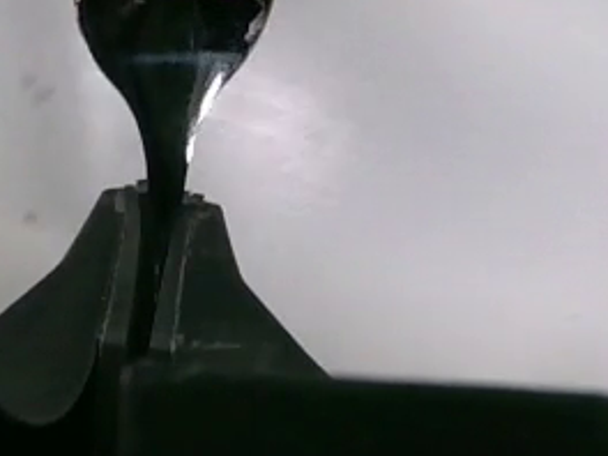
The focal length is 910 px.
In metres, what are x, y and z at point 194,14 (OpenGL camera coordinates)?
(-0.016, 0.030, -0.126)

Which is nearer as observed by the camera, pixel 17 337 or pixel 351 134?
pixel 17 337

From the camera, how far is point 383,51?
244 mm

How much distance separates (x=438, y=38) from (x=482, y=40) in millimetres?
14

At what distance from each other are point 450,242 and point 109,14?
0.194 m

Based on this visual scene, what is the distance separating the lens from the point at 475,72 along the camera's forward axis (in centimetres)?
26.0

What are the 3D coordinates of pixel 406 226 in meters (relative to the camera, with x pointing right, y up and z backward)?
(0.031, 0.001, -0.290)

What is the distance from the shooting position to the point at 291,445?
3.4 cm

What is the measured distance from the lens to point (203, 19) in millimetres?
127

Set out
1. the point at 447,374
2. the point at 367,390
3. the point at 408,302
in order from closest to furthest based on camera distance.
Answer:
the point at 367,390
the point at 408,302
the point at 447,374

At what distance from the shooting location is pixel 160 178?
0.135 m

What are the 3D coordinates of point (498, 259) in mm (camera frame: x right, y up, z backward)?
(63, -9, -313)

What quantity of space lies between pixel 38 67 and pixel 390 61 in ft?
0.311

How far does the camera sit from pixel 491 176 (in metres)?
0.287

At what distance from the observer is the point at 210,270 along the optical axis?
0.110 meters

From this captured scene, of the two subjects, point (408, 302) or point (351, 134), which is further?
point (408, 302)

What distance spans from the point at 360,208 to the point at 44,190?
0.313ft

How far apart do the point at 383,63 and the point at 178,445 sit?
0.221 meters

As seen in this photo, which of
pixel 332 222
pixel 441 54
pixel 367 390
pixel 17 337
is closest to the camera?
pixel 367 390

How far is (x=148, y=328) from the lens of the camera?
0.092 metres

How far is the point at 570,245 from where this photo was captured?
32.1cm

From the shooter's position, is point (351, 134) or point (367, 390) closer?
point (367, 390)
